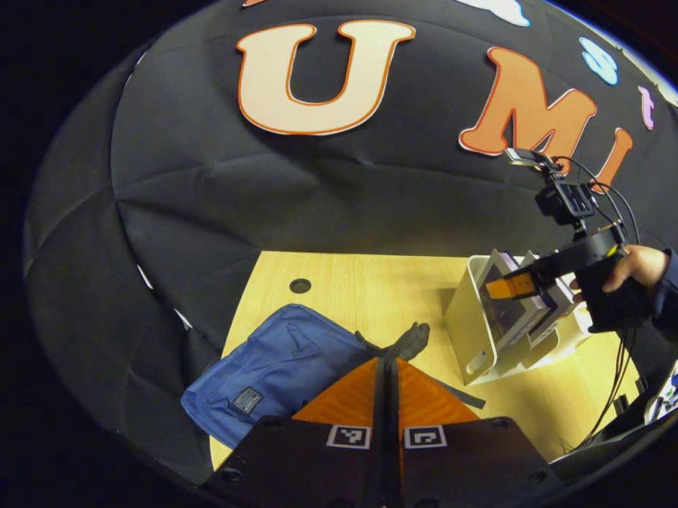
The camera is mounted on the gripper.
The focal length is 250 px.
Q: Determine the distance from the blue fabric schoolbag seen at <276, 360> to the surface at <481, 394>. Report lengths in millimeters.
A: Around 403 millimetres, point to point.
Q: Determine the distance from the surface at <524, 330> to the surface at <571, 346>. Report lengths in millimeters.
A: Around 278 millimetres, point to point.
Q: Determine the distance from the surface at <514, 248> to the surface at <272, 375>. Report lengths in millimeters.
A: Around 827 millimetres, point to point.
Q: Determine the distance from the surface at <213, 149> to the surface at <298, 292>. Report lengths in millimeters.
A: Around 460 millimetres, point to point.
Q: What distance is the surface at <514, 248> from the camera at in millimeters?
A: Depth: 670 millimetres.
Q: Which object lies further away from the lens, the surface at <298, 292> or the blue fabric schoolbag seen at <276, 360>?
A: That would be the surface at <298, 292>.
